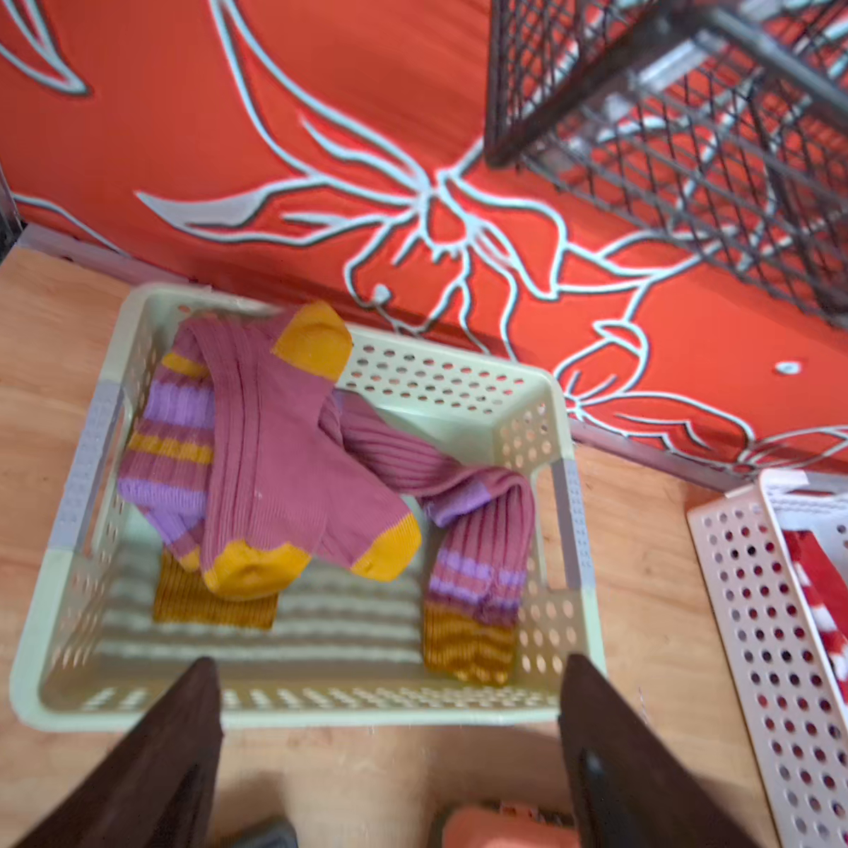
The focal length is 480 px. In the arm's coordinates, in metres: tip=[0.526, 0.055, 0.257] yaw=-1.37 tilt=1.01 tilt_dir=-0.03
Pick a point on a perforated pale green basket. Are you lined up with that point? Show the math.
Perforated pale green basket: at (286, 711)
Going straight down, the gripper lands at: (257, 685)
Offset right in the image ~ 0.006 m
Offset up in the image ~ -0.009 m
Image right, in the arm's axes = (cos(yaw), sin(yaw)) = (cos(-1.37), sin(-1.37)) = (0.199, -0.980)
Image up, in the arm's axes = (-sin(yaw), cos(yaw)) = (0.980, 0.199)
Move = offset right * image right + offset up * image up = 0.006 * (0.199, -0.980) + (-0.009) * (0.980, 0.199) = (-0.008, -0.008) m
Goal = tip + move = (0.526, 0.055) + (-0.008, -0.008) = (0.518, 0.047) m
Distance to move = sqrt((-0.008)**2 + (-0.008)**2) = 0.011 m
Lined up (within 0.02 m)? 0.011 < 0.02, so yes
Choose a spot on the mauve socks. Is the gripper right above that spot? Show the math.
Mauve socks: at (280, 455)
Going straight down, the gripper lands at: (257, 685)
Offset right in the image ~ -0.009 m (measured in the arm's xy plane; from this camera angle, the point appears right of the landing spot)
Offset up in the image ~ 0.108 m
Image right, in the arm's axes = (cos(yaw), sin(yaw)) = (cos(-1.37), sin(-1.37)) = (0.199, -0.980)
Image up, in the arm's axes = (-sin(yaw), cos(yaw)) = (0.980, 0.199)
Move = offset right * image right + offset up * image up = -0.009 * (0.199, -0.980) + 0.108 * (0.980, 0.199) = (0.104, 0.030) m
Goal = tip + move = (0.526, 0.055) + (0.104, 0.030) = (0.630, 0.085) m
Distance to move = sqrt(0.104**2 + 0.030**2) = 0.108 m
Lined up (within 0.02 m)? 0.108 >= 0.02, so no
